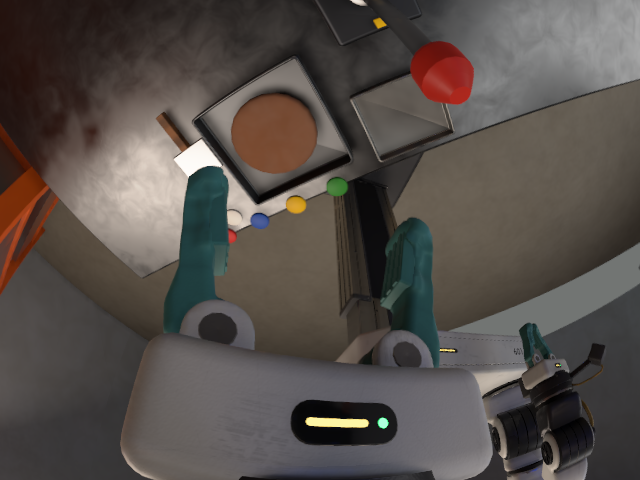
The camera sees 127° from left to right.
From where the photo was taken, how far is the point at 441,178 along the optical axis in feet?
4.979

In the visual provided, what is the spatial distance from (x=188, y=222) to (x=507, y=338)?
573 millimetres

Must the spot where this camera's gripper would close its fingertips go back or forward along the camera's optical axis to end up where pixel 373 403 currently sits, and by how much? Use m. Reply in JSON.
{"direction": "back", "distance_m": 0.078}

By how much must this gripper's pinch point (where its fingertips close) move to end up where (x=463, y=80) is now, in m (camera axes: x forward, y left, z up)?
(0.073, -0.123, 0.122)

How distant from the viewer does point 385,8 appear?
0.260m

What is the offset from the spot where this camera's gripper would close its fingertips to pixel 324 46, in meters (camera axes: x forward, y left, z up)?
(0.277, -0.010, 0.304)

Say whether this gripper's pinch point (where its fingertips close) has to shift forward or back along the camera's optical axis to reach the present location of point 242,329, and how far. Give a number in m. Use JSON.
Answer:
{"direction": "back", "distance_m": 0.058}

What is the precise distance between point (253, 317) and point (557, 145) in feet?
8.887

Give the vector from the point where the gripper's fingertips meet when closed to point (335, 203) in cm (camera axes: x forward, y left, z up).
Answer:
(110.4, -6.9, 14.4)

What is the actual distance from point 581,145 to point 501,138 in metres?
0.708

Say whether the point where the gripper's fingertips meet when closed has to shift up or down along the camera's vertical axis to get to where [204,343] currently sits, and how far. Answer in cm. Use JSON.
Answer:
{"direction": "down", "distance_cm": 3.1}

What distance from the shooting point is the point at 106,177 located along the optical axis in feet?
1.814

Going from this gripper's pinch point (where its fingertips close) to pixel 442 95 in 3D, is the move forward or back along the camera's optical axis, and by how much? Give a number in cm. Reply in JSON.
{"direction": "forward", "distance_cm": 9.0}

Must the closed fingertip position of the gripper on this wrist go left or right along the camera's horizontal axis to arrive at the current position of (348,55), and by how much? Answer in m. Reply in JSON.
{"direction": "right", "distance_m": 0.050}

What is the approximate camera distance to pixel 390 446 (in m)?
0.040

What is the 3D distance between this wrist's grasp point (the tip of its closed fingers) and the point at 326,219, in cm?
161.0

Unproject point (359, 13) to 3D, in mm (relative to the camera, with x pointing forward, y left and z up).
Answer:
(341, -60, 344)

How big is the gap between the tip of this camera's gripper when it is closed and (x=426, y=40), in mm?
236

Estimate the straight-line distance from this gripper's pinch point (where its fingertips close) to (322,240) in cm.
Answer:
172.1

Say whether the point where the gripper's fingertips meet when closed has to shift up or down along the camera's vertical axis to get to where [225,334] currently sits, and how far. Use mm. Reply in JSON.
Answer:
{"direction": "down", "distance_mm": 34}
